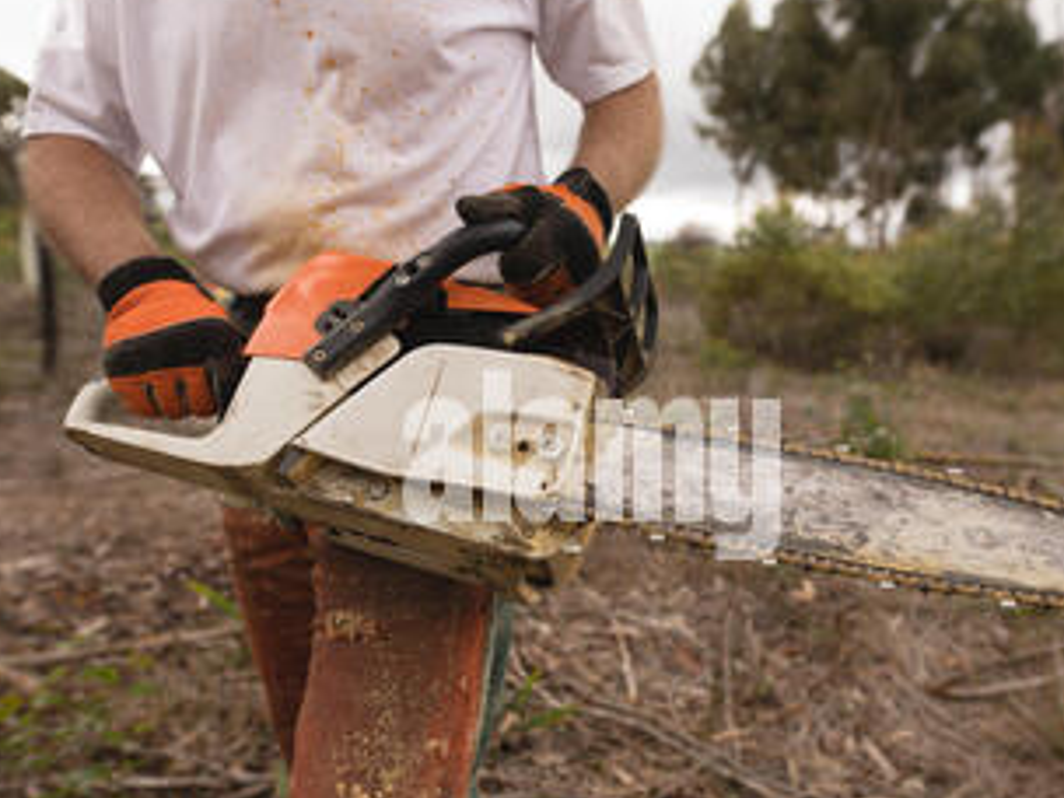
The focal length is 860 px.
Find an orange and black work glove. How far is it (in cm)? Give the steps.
Position in the image: (166, 341)
Edge pixels: (131, 264), (201, 414)
Size in pixels = sqrt((201 - 131)**2 + (414 - 264)**2) = 166 px
True size ~ 13.7 cm
Depth = focal length * true size / size in pixels = 860 * 13.7 / 166 = 71.0 cm
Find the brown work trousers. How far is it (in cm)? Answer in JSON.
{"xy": [372, 754], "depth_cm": 64.9}
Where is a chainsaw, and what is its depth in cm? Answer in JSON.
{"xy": [572, 449], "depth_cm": 59.2}
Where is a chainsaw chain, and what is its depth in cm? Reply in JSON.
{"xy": [932, 579], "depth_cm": 70.8}
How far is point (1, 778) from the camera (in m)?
1.293
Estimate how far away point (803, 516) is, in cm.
72.1
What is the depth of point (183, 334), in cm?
69.9
